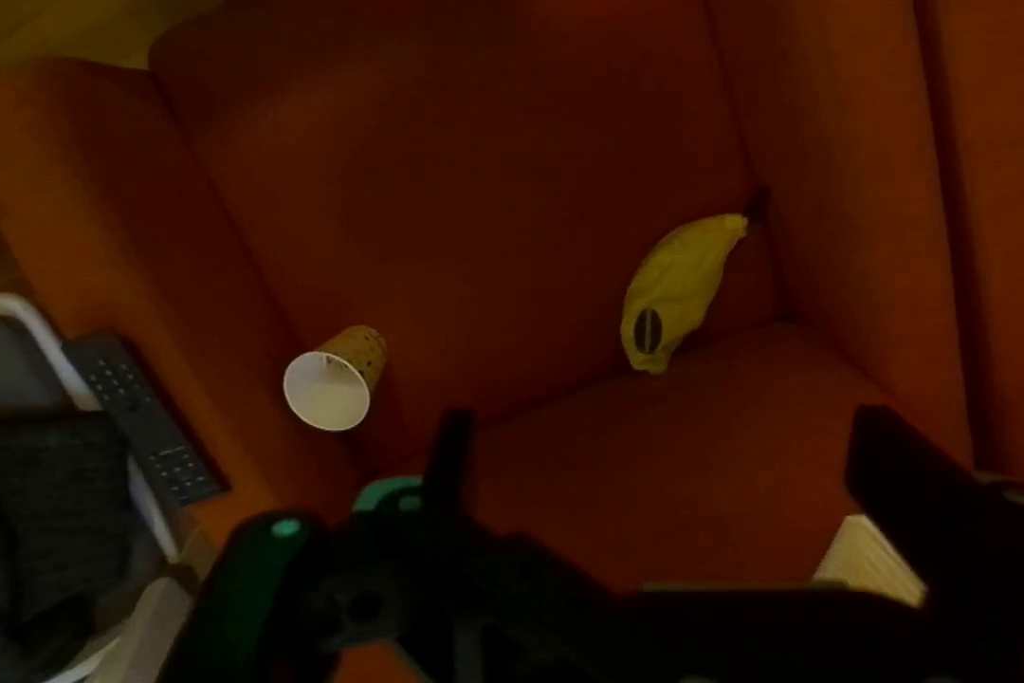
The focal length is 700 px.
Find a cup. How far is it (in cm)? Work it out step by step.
Location: (330, 378)
Edges: (293, 410), (385, 357)
Size in pixels = √((385 - 293)² + (410 - 357)²) = 106 px
Real size ≈ 10.9 cm
Depth = focal length × real size / size in pixels = 700 × 10.9 / 106 = 72.0 cm
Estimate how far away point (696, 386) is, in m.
0.73
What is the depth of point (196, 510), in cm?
63.9
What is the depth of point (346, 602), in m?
0.11
